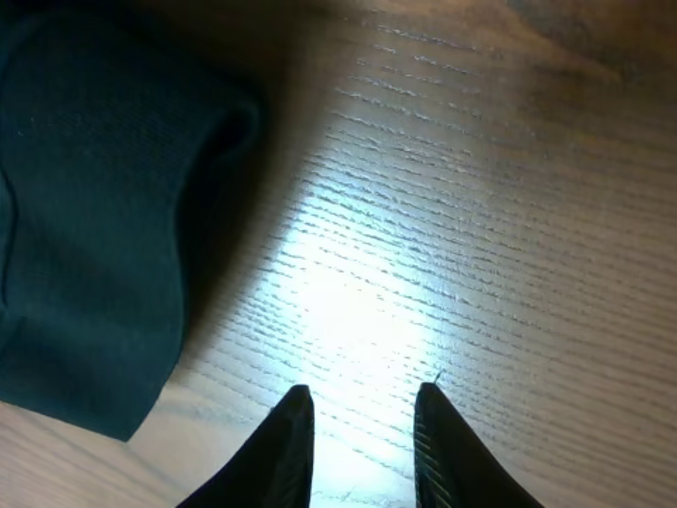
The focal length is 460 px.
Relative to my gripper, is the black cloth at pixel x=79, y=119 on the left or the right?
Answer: left
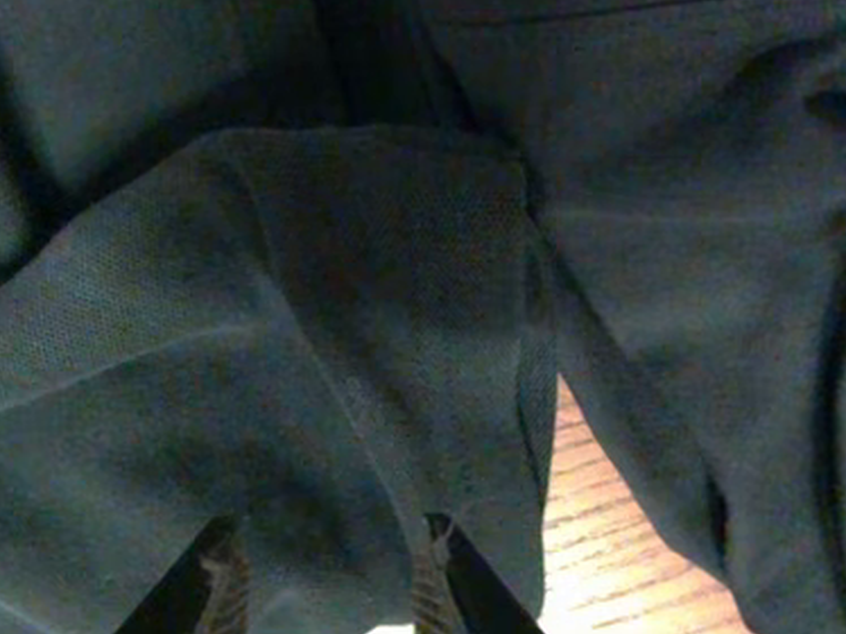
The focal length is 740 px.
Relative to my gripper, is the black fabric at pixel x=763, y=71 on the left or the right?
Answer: right
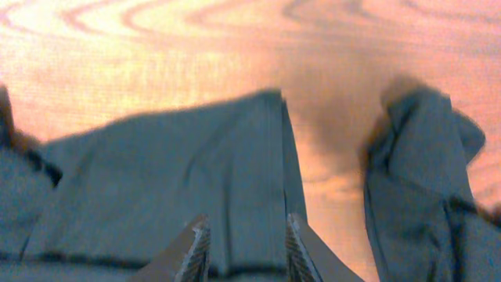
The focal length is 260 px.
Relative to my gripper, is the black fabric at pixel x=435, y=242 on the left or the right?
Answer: right
